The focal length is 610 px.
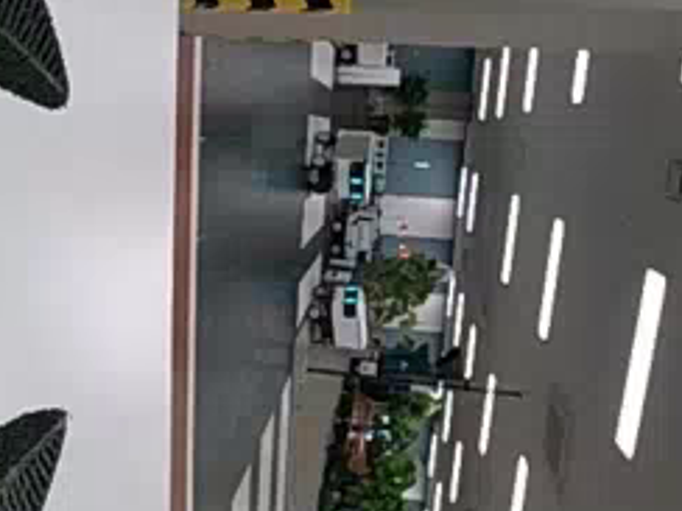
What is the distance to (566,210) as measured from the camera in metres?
6.146

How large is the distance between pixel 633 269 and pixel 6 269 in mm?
4632

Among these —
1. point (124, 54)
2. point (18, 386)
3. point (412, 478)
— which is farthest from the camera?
point (412, 478)

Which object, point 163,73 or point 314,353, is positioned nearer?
point 163,73

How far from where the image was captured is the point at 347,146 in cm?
701.1

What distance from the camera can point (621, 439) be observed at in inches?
164.97

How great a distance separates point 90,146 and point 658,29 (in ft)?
7.178

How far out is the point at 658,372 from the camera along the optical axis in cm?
383.5

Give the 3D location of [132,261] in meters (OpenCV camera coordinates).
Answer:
(-0.158, 0.004, 0.450)

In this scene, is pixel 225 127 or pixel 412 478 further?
pixel 412 478

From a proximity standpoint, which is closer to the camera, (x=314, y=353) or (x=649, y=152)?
(x=649, y=152)

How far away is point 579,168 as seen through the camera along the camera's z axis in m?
5.795

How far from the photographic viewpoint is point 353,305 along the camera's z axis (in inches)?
298.72

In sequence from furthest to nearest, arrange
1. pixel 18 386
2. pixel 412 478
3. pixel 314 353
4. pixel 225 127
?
pixel 412 478
pixel 314 353
pixel 225 127
pixel 18 386

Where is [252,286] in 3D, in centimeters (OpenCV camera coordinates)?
(-67.9, 23.6, 460.5)

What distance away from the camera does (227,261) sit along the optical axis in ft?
12.596

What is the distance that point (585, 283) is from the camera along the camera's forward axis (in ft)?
17.653

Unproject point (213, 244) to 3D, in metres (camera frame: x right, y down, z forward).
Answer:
(-0.744, -0.064, 3.492)

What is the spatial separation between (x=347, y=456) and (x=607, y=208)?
6.541 m

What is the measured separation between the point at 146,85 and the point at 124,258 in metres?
0.132

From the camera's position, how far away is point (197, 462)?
11.488 ft

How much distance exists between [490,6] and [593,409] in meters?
3.927

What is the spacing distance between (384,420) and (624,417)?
649.8cm
